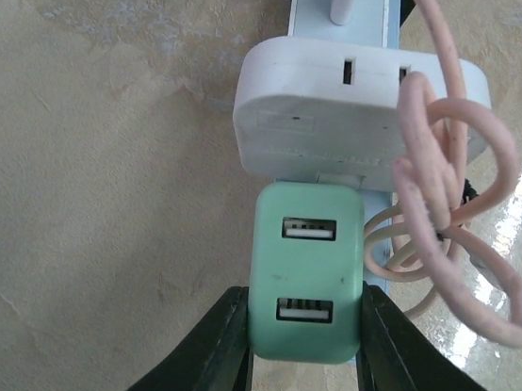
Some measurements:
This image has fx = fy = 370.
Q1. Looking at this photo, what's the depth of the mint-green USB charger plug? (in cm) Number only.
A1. 8.5

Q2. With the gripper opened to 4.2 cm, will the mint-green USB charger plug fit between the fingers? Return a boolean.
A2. true

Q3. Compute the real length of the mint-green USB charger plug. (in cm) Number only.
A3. 4.0

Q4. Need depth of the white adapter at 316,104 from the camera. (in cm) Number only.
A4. 8.1

